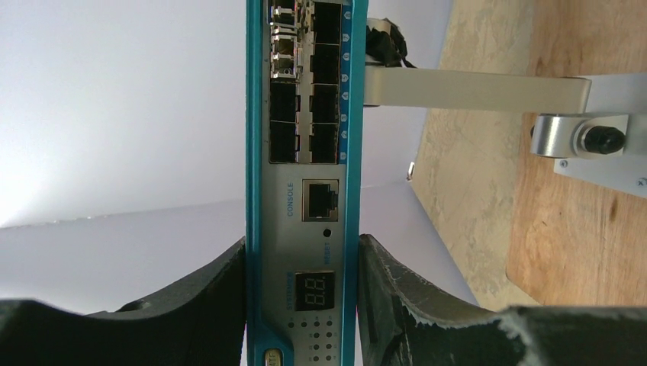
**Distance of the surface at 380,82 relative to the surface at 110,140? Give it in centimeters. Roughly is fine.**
58 cm.

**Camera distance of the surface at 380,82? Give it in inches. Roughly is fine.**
9 in.

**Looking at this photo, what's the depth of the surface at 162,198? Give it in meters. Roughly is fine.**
0.71 m.

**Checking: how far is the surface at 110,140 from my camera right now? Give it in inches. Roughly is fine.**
24 in.

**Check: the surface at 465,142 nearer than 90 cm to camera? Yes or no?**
Yes.

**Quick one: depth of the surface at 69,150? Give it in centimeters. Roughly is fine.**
60 cm.

